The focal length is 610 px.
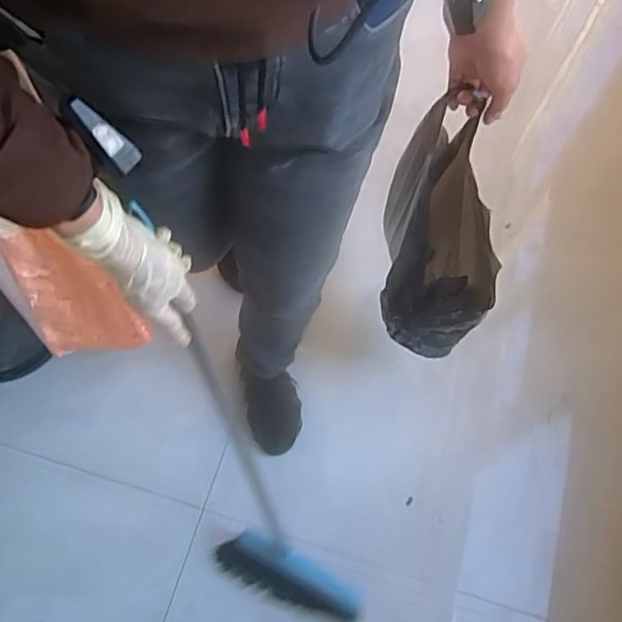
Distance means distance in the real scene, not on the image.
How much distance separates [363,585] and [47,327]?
2.229ft

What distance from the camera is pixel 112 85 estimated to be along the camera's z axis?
45.1cm

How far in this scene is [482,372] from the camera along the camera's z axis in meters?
1.170

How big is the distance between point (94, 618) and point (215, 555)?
0.231 metres

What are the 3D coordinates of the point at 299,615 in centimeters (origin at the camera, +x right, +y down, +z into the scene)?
(-2.0, 51.2, 101.3)

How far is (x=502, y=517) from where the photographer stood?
3.551 ft

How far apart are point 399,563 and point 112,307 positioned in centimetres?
64.8

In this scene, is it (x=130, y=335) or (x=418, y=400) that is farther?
(x=418, y=400)

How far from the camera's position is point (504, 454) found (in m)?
1.131

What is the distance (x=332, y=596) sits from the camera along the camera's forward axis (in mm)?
1026

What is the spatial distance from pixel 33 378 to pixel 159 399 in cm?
26.5

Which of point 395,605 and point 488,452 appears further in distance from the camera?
point 488,452

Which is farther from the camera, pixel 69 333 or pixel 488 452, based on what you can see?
pixel 488 452

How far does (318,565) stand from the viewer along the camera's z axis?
1044 millimetres

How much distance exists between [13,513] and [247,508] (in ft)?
1.469

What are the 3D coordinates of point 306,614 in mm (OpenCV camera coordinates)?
(-8, 510, 1013)

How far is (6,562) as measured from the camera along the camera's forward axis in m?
1.063

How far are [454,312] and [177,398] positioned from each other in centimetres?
59.7

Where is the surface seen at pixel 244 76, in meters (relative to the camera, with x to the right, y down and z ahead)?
(-0.048, -0.169, 0.437)

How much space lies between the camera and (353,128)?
1.784ft

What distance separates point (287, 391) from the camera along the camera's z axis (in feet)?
3.695
